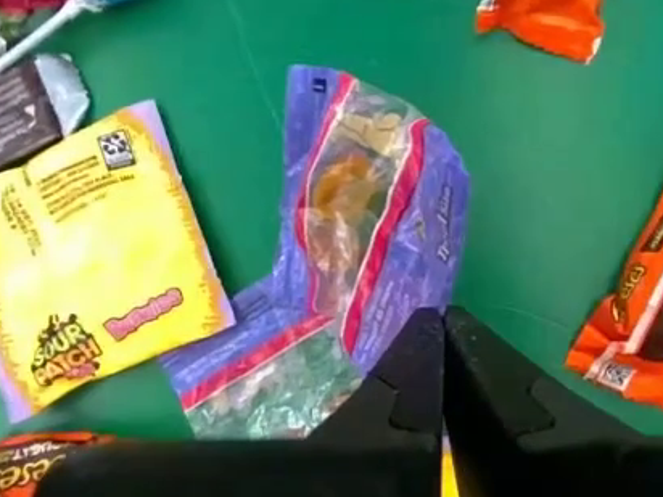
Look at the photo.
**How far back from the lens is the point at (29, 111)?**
7.2 inches.

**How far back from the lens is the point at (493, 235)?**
5.8 inches.

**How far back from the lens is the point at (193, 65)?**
7.1 inches.

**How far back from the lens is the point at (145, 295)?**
6.5 inches.

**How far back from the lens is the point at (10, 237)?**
7.1 inches.

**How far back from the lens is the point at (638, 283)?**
5.0 inches.

